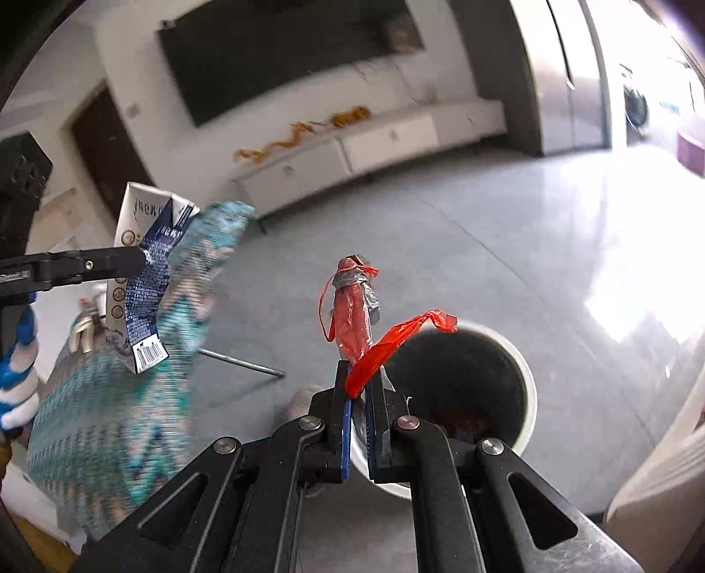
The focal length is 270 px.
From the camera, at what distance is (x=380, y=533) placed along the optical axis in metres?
0.37

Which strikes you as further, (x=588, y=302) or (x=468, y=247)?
(x=468, y=247)

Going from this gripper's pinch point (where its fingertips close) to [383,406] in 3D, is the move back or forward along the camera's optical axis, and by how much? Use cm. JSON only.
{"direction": "back", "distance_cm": 3.5}

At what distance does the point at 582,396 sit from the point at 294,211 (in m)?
1.68

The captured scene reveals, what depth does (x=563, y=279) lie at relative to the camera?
2.124ft

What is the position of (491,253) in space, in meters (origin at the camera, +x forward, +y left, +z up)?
(0.827, -0.447, 0.157)

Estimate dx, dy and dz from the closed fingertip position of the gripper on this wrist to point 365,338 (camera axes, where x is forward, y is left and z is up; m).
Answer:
(0.001, -0.003, 0.018)

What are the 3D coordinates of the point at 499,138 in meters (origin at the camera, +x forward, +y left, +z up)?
(1.535, -1.036, 1.182)

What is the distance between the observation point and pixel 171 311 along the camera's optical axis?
23.4cm

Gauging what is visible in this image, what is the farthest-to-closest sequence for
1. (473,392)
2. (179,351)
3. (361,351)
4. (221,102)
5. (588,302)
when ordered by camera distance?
(221,102)
(588,302)
(473,392)
(179,351)
(361,351)

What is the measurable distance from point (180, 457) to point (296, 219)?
4.956 feet

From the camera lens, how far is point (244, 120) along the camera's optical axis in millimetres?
1281

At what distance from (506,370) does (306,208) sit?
1.55 m

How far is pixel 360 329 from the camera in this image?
0.439 feet

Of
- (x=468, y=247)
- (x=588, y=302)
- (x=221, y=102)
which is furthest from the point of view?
(x=221, y=102)

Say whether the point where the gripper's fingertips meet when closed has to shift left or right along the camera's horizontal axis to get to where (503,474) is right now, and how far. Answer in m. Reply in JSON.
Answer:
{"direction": "right", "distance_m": 0.038}

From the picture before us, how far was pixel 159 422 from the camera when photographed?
0.495 feet

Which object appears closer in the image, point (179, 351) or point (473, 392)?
point (179, 351)

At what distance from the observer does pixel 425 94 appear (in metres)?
1.43

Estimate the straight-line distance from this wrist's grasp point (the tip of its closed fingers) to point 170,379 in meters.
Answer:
0.17

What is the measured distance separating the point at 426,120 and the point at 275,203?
102.8cm

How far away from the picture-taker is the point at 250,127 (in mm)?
1321

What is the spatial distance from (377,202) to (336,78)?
0.89 metres

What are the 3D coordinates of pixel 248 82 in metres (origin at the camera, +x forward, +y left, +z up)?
(1.117, 0.643, 1.283)

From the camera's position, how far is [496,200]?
1.05 meters

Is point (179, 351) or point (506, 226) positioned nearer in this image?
point (179, 351)

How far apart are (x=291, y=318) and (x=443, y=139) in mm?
1393
